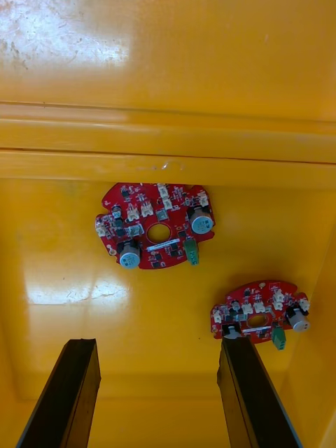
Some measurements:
What's the camera's distance to the circuit board at [131, 213] in inches? Digits only.

8.3

Distance of the green connector block at [278, 334] from the lens in inches? Digits only.

10.6

How long is the green connector block at [278, 334] at its longest point in inches? Digits only.

0.9

